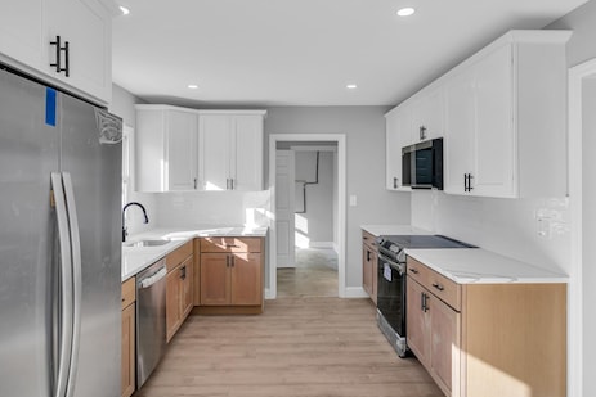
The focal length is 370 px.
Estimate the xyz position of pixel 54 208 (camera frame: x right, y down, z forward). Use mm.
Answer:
(-853, 34, 1265)

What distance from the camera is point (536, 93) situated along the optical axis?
7.33 ft

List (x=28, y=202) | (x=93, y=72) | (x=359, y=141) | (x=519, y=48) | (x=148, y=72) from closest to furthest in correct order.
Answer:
(x=28, y=202) → (x=93, y=72) → (x=519, y=48) → (x=148, y=72) → (x=359, y=141)

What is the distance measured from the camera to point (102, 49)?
1747 mm

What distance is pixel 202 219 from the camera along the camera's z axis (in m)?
4.84

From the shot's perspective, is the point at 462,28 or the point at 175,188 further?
the point at 175,188

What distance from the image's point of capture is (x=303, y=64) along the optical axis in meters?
3.07

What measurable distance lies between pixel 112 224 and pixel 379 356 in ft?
8.18

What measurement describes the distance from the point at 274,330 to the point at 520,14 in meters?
3.31

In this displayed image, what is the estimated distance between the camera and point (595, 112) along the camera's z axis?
2152 millimetres

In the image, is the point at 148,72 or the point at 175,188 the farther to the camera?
the point at 175,188

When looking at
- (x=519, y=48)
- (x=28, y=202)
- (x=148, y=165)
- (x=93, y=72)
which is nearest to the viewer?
(x=28, y=202)

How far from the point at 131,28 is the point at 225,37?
603 mm

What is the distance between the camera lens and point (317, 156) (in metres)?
8.39

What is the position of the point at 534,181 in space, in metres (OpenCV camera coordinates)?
(1.42, -0.11, 2.25)

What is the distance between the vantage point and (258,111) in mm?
4502

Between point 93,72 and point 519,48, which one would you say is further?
point 519,48

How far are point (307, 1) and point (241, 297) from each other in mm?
3147

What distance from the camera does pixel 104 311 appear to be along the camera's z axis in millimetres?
1687

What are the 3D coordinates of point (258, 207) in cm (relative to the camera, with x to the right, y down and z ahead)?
(-54, 11, 488)

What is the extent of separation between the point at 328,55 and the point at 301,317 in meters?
2.78

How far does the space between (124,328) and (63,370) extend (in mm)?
1131

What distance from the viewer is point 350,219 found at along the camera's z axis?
16.0 ft
